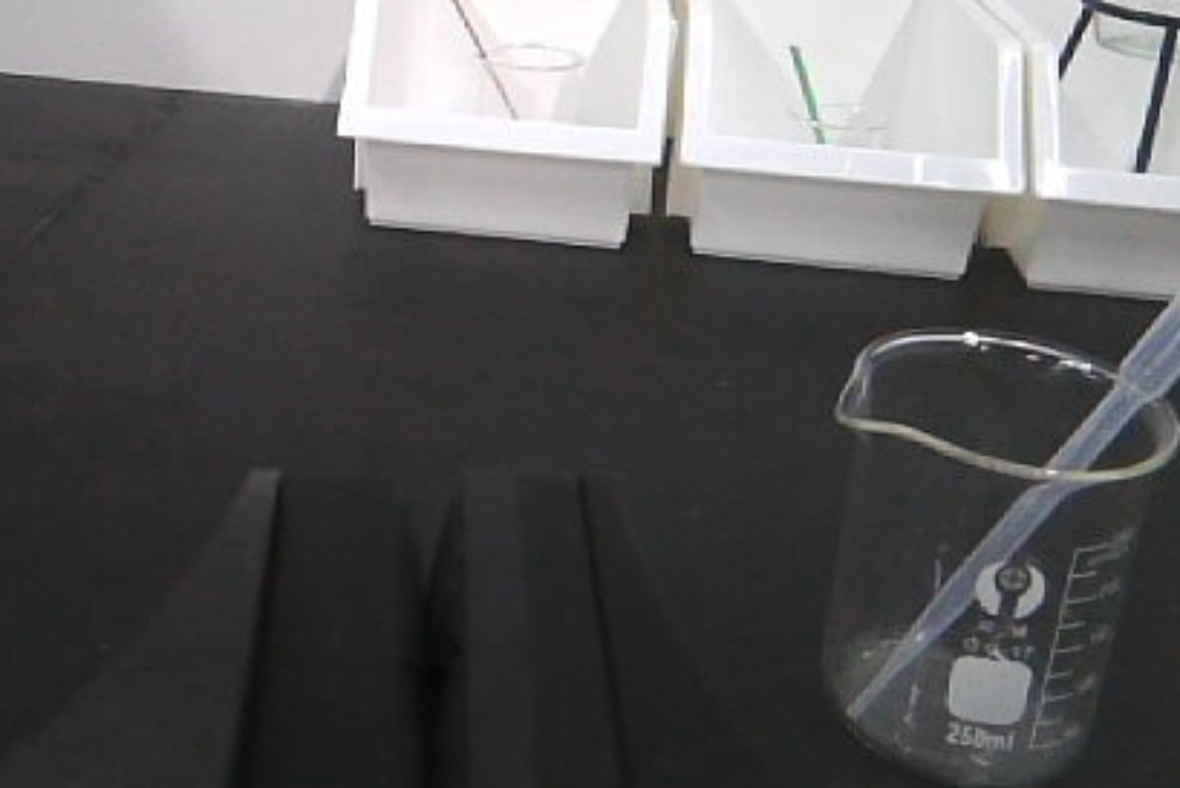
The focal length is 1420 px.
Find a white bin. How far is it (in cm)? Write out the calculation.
Location: (771, 186)
Edge pixels: (686, 105), (1020, 129)
Size in the image = √((1020 − 686)² + (129 − 105)²) = 335 px
True size ≈ 15.1 cm
Distance from the camera = focal length × true size / size in the image = 1420 × 15.1 / 335 = 64.0 cm
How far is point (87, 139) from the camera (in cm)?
81.7
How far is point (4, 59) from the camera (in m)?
0.92
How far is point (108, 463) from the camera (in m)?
0.50
